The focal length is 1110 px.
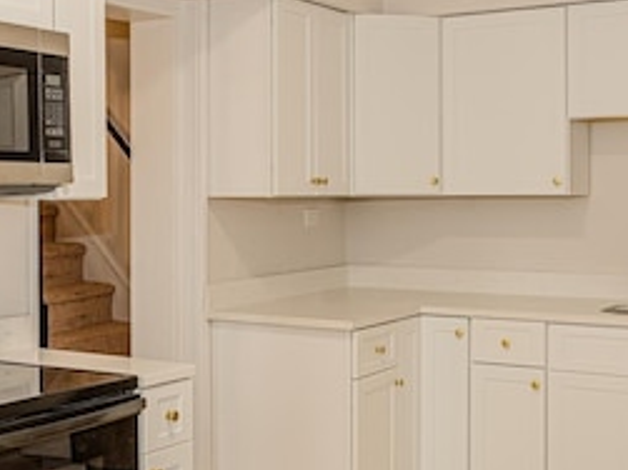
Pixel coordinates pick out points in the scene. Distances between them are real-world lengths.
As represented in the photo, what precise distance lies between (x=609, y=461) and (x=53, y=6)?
8.68ft

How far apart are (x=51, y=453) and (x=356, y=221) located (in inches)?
114

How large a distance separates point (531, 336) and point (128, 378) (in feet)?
6.54

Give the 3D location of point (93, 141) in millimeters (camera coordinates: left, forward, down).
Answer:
(639, 3176, -272)

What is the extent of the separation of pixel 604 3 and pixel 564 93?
38cm

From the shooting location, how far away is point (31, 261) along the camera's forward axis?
11.2ft

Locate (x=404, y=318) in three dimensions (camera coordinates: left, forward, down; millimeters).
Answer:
(-346, 4373, 325)

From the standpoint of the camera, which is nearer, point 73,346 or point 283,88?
point 283,88

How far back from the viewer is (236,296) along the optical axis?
4.40 meters

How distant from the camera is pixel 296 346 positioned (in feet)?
13.5

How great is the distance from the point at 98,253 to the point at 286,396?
1.91 metres

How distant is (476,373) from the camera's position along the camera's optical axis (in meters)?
4.46

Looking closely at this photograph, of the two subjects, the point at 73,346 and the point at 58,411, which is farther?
the point at 73,346

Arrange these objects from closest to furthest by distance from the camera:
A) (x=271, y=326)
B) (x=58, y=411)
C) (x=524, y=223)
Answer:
(x=58, y=411) → (x=271, y=326) → (x=524, y=223)

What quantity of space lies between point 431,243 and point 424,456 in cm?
103

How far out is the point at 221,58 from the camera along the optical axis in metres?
4.23

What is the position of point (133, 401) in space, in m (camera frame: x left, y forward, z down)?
(0.47, 2.86, 0.43)

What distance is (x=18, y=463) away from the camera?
2495 mm

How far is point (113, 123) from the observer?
564cm

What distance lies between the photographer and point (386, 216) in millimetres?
5252

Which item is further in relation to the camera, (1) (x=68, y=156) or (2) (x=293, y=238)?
(2) (x=293, y=238)

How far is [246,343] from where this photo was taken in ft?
13.8

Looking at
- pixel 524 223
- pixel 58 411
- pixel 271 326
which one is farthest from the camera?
pixel 524 223
